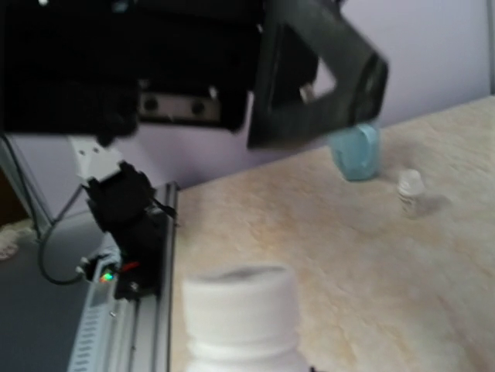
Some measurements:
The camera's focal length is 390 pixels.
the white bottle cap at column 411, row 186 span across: 32 millimeters
